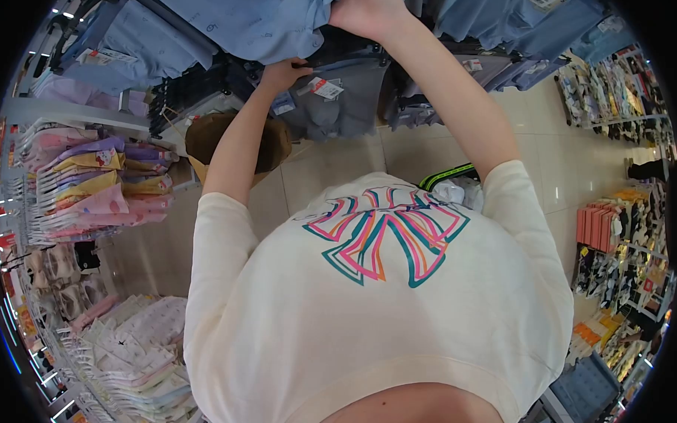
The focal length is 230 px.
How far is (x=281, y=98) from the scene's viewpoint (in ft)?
1.488

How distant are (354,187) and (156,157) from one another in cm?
102.2

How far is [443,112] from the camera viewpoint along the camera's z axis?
230mm

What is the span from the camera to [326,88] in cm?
46.3

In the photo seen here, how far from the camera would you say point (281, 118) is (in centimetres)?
56.4

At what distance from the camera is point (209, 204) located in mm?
246

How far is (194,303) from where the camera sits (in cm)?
17.3

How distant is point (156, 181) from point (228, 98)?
693mm

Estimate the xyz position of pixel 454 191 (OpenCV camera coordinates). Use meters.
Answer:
(0.500, -0.090, 0.894)

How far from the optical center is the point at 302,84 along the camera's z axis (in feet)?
1.411

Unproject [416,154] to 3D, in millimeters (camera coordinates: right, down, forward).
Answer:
(466, -342, 1287)

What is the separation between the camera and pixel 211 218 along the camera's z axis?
0.237 meters

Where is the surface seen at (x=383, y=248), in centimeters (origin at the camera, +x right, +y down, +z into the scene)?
(4.1, 3.3, 20.2)

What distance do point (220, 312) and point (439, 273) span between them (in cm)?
18.9

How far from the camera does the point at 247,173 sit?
0.293 m
